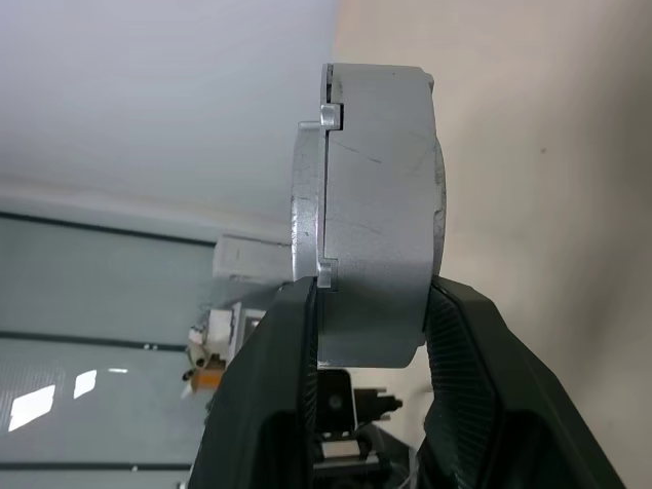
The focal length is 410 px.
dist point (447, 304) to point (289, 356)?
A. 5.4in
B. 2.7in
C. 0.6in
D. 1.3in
D. 1.3in
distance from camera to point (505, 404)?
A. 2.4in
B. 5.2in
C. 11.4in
A. 2.4in
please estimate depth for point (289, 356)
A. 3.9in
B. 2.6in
B. 2.6in
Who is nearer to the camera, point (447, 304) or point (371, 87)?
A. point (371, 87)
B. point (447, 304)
B. point (447, 304)
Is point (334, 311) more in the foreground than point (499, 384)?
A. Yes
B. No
B. No
